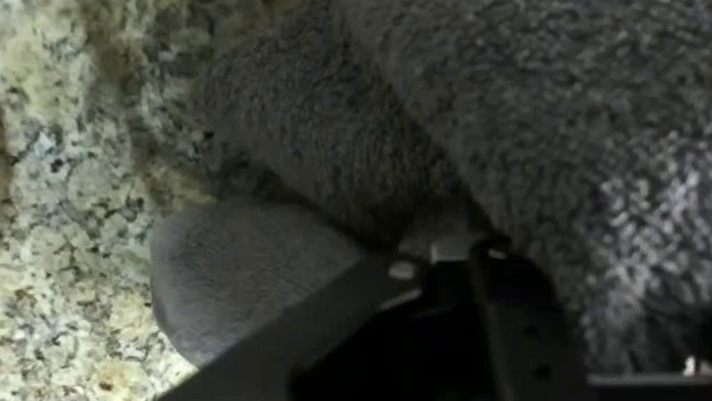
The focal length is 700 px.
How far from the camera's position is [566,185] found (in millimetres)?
113

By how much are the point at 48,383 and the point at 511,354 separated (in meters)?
0.321

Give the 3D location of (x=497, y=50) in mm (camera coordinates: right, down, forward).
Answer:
(27, -28, 130)

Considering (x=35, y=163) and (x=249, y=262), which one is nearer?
(x=249, y=262)

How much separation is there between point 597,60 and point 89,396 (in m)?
0.322

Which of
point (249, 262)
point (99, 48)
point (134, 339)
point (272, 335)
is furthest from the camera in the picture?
point (134, 339)

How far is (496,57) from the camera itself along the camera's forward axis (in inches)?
5.11

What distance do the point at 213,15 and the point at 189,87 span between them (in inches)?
1.21

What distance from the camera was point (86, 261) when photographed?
320 mm

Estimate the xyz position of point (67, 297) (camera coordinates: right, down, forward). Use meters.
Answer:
(-0.129, 0.043, 0.330)

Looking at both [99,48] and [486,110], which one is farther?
[99,48]

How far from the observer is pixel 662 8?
0.388ft

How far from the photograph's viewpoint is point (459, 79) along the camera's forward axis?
134 millimetres

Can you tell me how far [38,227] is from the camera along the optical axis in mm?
308

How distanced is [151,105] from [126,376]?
151 millimetres

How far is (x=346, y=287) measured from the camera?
0.396 feet

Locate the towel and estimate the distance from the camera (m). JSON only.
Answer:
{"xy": [628, 89], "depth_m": 0.115}

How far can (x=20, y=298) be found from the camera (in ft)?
1.080
